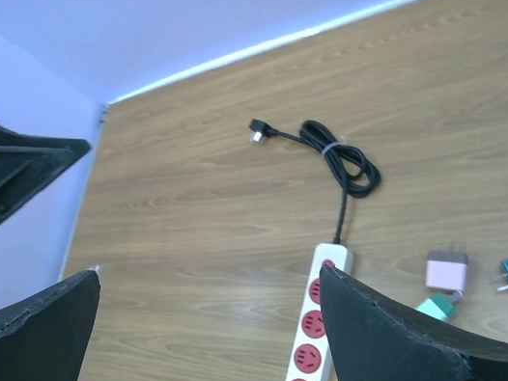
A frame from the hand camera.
**Robot self-check: advance 0.3 m in gripper direction; still short of the dusty-pink rectangular plug near [447, 265]? Answer yes or no.**
no

**how far away is the power strip near [310, 365] from the camera in this shot**
Maybe 0.486 m.

**Lateral shift needed to align the end effector with the dusty-pink rectangular plug near [447, 265]?**
Around 0.268 m to the right.

**Checking alignment with the power strip near [310, 365]: does the arm go left or right?**
My answer: right.

